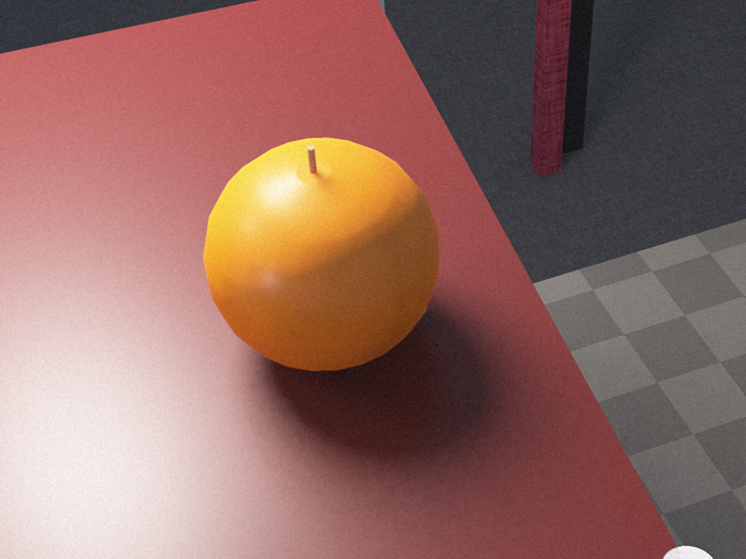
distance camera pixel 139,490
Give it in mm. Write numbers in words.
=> Four hundred forty-five millimetres
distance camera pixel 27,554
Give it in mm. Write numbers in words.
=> Four hundred twenty-nine millimetres
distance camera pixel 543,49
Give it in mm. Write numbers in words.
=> One thousand eight hundred fifty-seven millimetres
